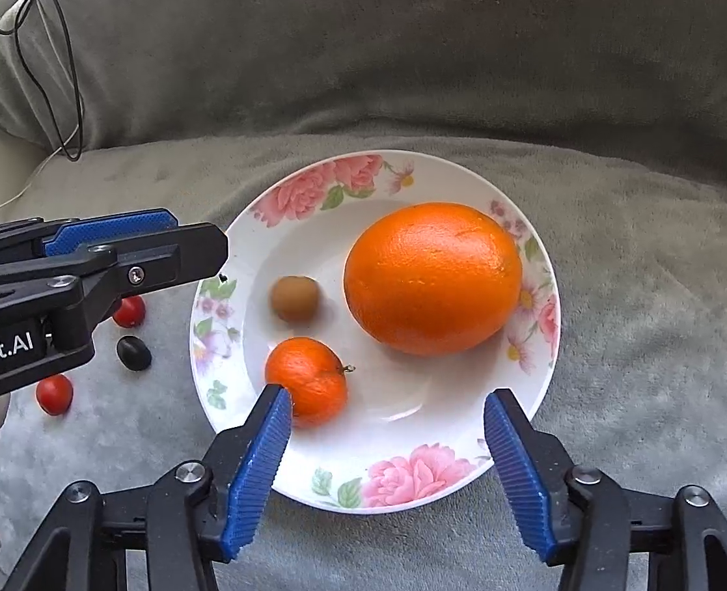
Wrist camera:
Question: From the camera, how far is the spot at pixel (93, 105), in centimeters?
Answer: around 30.0 cm

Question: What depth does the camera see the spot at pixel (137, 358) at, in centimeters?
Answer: around 22.2 cm

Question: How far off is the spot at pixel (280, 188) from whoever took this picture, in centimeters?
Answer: around 21.5 cm

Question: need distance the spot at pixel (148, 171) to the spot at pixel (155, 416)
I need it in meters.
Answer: around 0.204 m

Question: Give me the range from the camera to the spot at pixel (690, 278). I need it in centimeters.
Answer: around 17.1 cm

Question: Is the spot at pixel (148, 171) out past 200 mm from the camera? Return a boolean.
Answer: true

